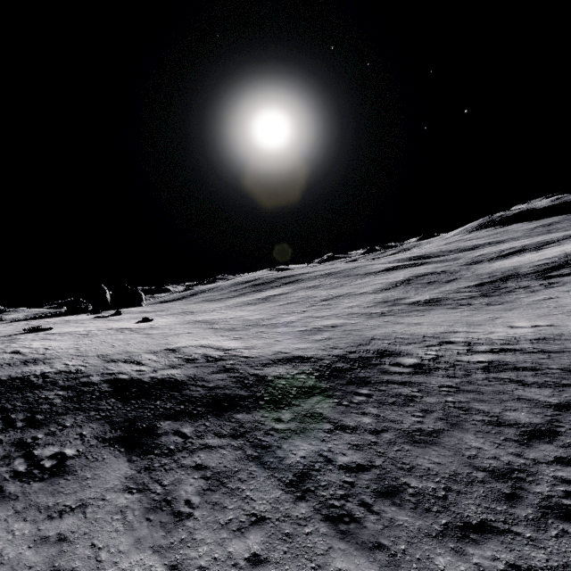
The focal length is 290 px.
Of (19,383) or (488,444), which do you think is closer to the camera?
(488,444)

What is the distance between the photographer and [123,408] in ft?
48.8

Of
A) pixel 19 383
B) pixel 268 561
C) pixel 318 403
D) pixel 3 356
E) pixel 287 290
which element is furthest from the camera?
pixel 287 290

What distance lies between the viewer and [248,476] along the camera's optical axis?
9.84 meters

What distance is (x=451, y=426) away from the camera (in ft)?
35.2

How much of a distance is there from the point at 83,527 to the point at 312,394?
9.73 meters

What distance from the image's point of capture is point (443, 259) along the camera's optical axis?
66312 mm

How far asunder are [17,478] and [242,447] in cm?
807

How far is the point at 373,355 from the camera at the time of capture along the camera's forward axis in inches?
722

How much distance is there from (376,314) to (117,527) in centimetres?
2478

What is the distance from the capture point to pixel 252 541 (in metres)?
7.62

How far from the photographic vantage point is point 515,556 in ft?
21.0

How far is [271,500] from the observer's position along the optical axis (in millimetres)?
8781

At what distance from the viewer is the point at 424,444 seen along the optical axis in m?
10.0

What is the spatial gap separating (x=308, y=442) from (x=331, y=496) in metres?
2.55

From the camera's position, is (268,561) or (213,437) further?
(213,437)

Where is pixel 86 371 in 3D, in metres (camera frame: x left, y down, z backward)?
(13.30, 5.77, -19.12)

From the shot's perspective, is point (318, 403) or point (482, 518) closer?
point (482, 518)

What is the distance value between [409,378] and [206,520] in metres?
10.9

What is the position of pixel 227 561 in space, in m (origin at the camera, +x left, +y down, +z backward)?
(1.47, 6.95, -7.19)

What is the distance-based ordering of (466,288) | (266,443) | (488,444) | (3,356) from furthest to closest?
(466,288) → (3,356) → (266,443) → (488,444)

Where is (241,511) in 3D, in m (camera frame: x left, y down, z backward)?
(1.32, 6.77, -8.55)

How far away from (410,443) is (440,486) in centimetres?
185
